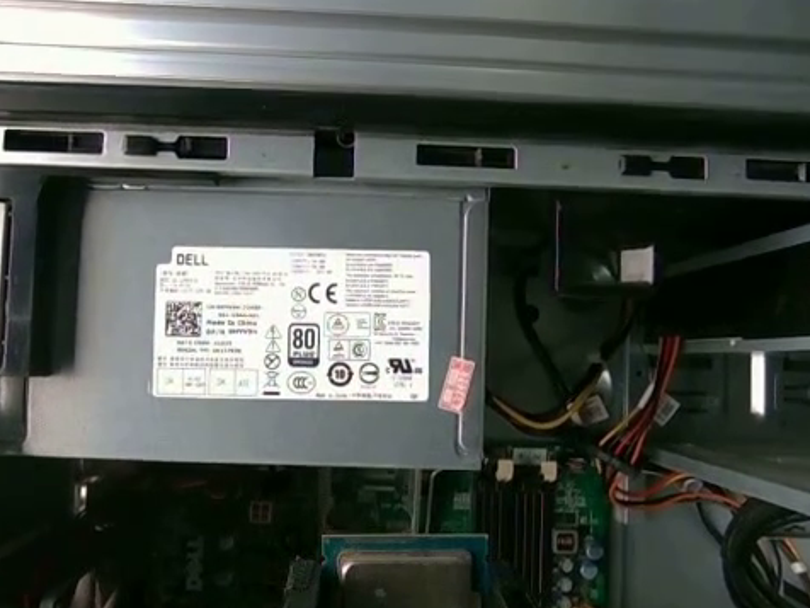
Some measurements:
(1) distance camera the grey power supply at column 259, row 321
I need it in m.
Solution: About 0.189m.
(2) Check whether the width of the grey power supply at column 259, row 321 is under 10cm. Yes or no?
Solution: Yes.
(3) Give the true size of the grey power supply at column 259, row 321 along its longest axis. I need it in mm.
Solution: About 114mm.
